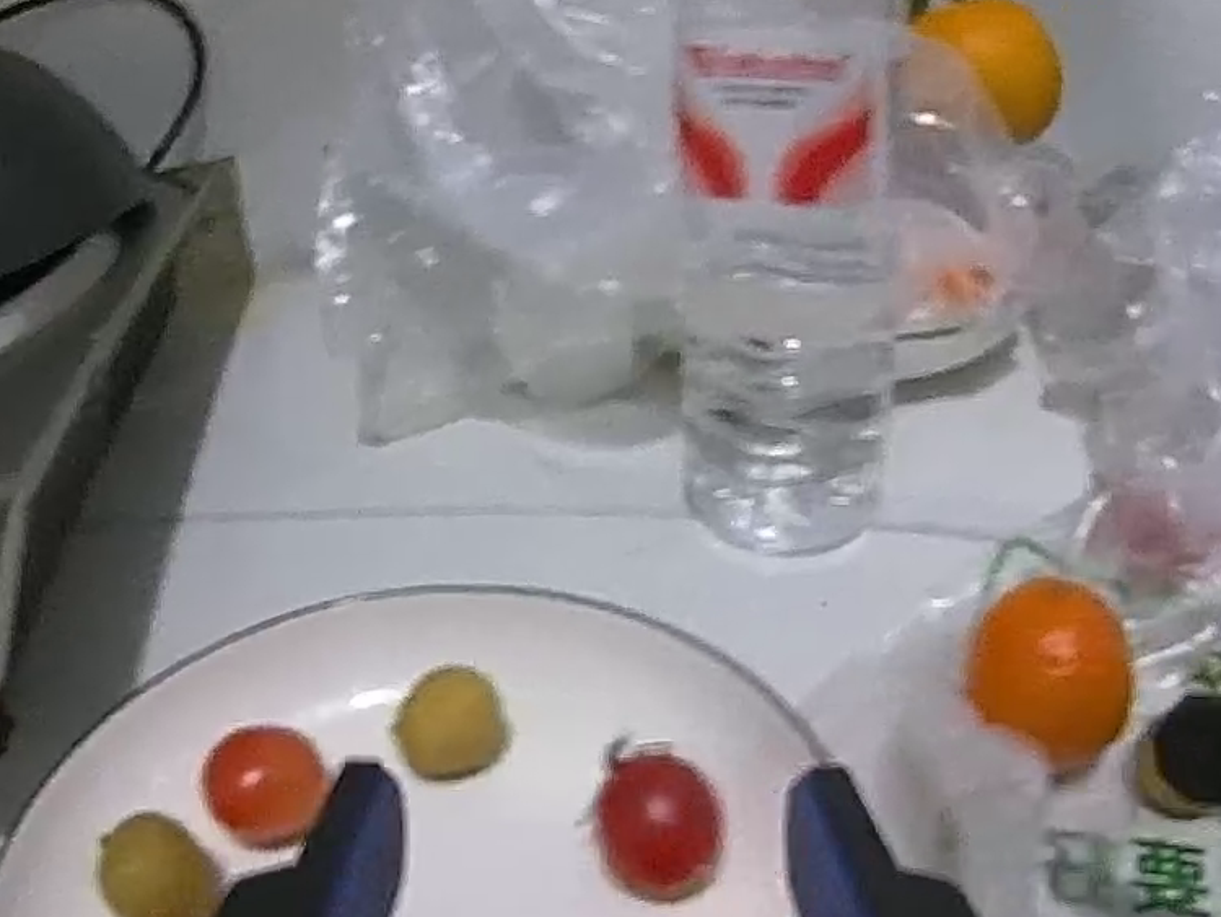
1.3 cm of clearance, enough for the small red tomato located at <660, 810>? no
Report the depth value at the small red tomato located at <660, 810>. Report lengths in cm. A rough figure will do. 19 cm
